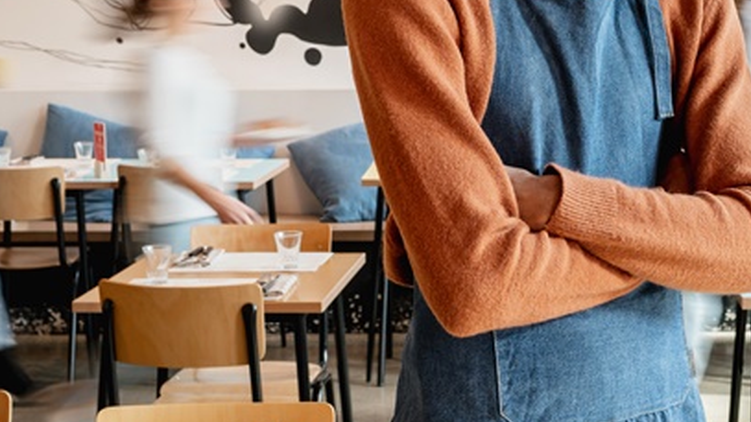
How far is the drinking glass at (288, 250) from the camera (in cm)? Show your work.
Edges: (288, 229), (288, 271)
Actual size: about 12.4 cm
Size in pixels = 271 - 229 = 42 px
Focal length: about 1460 px
Distance = focal length * actual size / size in pixels = 1460 * 12.4 / 42 = 431.0 cm
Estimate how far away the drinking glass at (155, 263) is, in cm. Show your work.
Edges: (157, 245), (157, 283)
Actual size: about 10.6 cm
Size in pixels = 283 - 245 = 38 px
Distance = focal length * actual size / size in pixels = 1460 * 10.6 / 38 = 407.3 cm
